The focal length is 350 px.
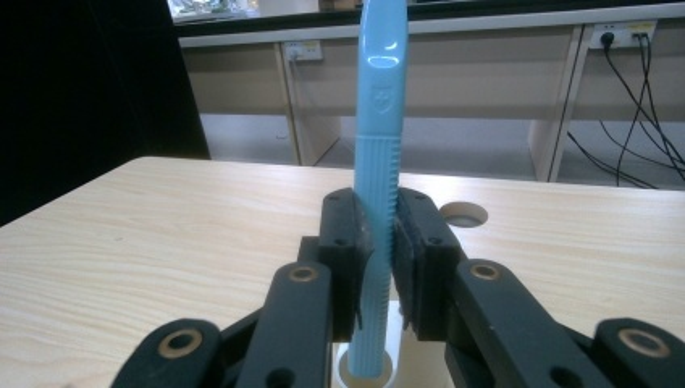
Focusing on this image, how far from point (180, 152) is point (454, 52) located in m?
1.083

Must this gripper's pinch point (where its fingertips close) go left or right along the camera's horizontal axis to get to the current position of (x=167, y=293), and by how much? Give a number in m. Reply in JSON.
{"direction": "left", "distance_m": 0.159}

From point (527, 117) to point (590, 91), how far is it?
0.701 ft

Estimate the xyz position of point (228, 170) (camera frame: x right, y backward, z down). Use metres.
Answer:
(-0.161, -0.499, -0.033)

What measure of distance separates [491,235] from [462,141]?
1784 mm

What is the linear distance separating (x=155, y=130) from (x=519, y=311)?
131.6cm

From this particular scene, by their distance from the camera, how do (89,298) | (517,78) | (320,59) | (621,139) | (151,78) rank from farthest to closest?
(621,139) → (320,59) → (517,78) → (151,78) → (89,298)

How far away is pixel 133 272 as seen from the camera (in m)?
0.329

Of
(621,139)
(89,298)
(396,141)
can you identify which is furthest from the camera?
(621,139)

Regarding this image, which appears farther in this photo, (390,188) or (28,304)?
(28,304)

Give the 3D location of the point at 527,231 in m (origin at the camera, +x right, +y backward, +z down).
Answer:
(0.175, -0.329, 0.036)

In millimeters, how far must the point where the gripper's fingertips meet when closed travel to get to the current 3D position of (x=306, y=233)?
251

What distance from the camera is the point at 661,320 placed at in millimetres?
238

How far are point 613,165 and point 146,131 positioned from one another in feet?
6.196

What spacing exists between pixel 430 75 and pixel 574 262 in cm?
122.2

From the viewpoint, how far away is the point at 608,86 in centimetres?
122.1

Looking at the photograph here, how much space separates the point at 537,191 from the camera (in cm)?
38.6

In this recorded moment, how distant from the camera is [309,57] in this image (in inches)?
58.37

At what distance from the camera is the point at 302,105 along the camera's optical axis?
162.6 cm

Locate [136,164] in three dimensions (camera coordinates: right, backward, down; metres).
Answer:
(-0.324, -0.551, -0.047)

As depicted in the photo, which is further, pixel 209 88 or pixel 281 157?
pixel 281 157

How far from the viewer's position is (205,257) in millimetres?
338

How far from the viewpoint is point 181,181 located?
18.98 inches

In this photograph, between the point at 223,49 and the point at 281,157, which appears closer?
the point at 223,49

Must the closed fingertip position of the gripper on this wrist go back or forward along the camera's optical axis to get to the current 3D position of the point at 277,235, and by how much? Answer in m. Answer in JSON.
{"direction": "forward", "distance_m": 0.248}

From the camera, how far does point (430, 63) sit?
1.362 m

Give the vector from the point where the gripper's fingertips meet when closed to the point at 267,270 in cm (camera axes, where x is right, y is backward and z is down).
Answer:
(-7.6, -20.3, 6.3)
